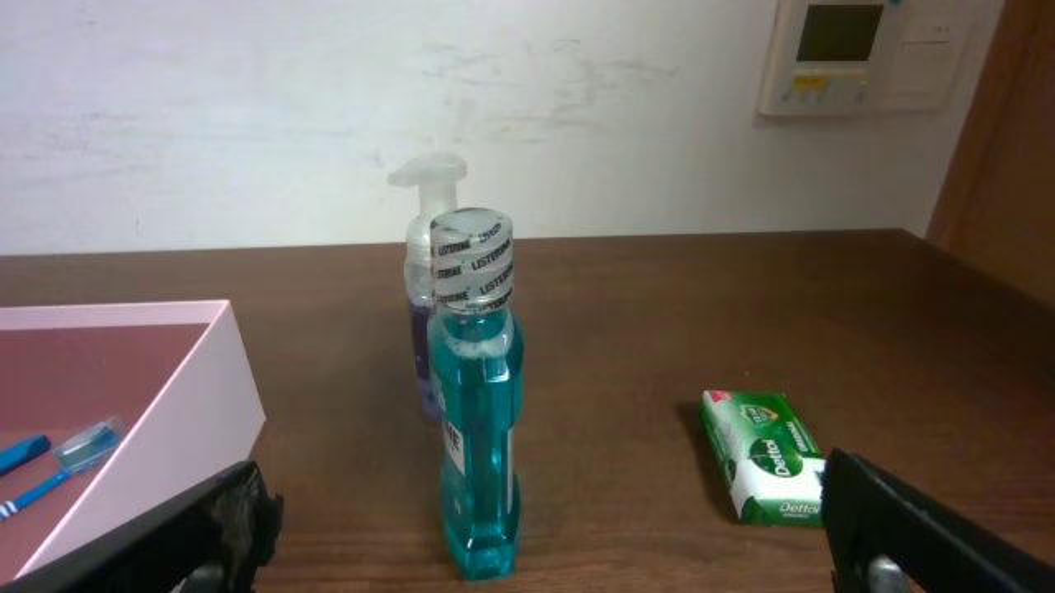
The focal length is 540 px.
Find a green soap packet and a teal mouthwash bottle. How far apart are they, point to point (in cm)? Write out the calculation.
Green soap packet: at (770, 460), depth ≈ 28.8 cm
Teal mouthwash bottle: at (473, 328), depth ≈ 20.4 cm
Offset across the image ≈ 17.1 cm
Depth offset = 28.8 − 20.4 = 8.4 cm
Straight-line distance = √(offset across the image² + depth offset²) = √(17.1² + 8.4²) = 19.1 cm
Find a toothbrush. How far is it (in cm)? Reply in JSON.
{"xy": [86, 452], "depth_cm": 31.6}
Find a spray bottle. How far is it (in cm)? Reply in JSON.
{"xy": [434, 172], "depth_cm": 58.4}
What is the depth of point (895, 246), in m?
0.640
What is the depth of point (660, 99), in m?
0.583
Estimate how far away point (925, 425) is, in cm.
36.2
